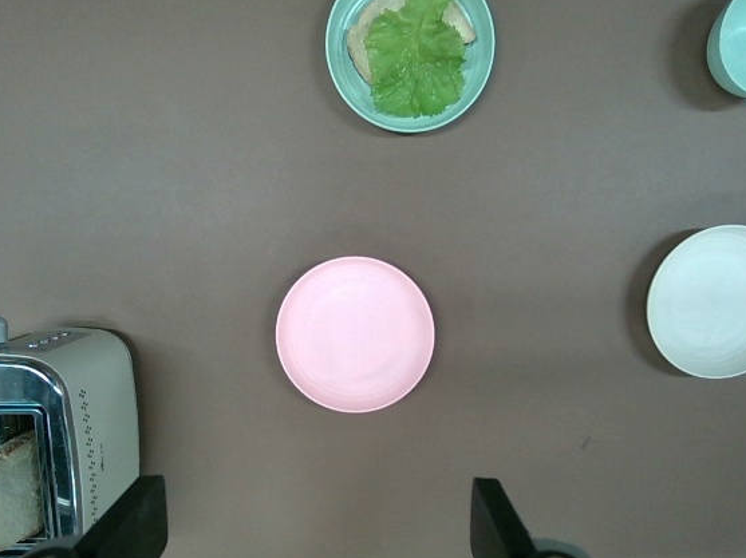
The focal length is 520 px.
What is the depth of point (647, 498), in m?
0.714
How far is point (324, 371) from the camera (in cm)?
67.5
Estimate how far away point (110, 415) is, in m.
0.597
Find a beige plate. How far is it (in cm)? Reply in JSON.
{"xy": [715, 301], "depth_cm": 66.3}
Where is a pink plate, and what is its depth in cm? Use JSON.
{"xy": [356, 332], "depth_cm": 67.1}
